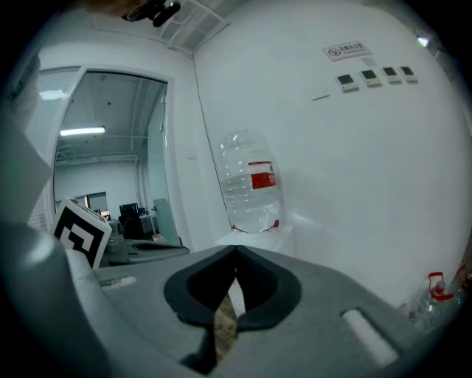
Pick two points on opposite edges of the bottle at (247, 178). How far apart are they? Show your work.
Physical span ≈ 45.2 cm
Edge pixels: (241, 130), (256, 233)
Apparent span = √((256 − 241)² + (233 − 130)²) = 104 px
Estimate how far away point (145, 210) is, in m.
3.08
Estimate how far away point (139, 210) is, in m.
2.94
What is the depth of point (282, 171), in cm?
55.2
